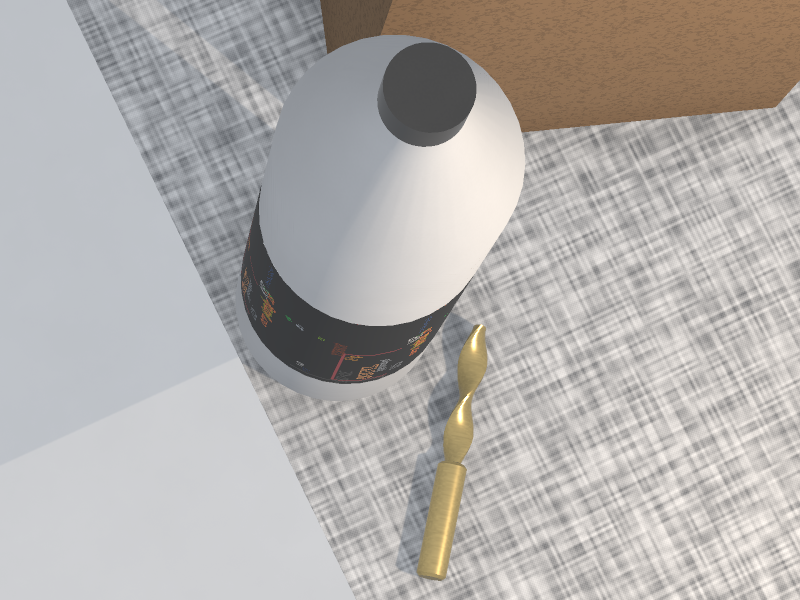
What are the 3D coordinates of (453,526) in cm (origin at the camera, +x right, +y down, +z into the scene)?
(2.3, 9.6, 107.0)

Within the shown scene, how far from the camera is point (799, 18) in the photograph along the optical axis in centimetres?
101.0

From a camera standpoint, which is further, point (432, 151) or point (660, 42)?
point (660, 42)

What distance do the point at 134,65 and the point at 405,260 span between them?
0.968 ft

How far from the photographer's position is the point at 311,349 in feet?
3.274

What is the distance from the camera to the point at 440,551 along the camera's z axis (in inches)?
41.91

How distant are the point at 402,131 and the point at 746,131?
0.373 meters

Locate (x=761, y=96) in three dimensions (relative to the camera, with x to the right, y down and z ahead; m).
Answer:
(0.161, -0.091, 1.119)

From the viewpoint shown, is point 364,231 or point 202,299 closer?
point 364,231

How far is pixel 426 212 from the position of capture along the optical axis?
0.837 meters

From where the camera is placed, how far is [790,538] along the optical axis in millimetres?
1097

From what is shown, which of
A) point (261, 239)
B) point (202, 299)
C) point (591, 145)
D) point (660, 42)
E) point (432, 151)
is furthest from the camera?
point (202, 299)

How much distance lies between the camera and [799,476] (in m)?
1.104

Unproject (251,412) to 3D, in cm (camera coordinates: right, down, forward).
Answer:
(-10.9, 8.3, 184.9)

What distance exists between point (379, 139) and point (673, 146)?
34.0 centimetres

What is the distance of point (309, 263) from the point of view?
88.6 cm

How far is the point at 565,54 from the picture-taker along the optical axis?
1015 millimetres

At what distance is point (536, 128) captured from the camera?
1.120m

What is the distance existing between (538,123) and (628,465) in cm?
15.6

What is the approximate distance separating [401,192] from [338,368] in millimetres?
201

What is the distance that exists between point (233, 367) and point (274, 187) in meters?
0.988

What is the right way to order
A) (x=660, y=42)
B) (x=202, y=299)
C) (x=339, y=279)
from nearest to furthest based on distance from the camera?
(x=339, y=279) < (x=660, y=42) < (x=202, y=299)

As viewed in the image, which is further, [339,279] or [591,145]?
[591,145]
